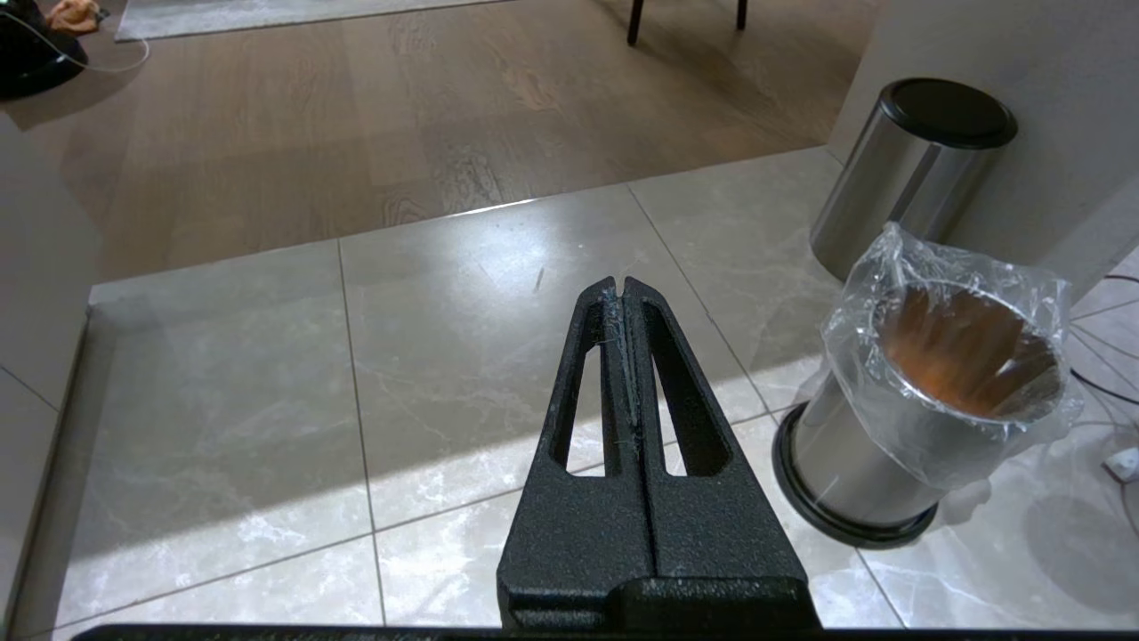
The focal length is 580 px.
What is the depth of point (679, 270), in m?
1.118
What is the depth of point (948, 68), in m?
1.024
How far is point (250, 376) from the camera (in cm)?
93.2
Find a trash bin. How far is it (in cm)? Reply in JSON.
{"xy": [939, 127], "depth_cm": 87.0}
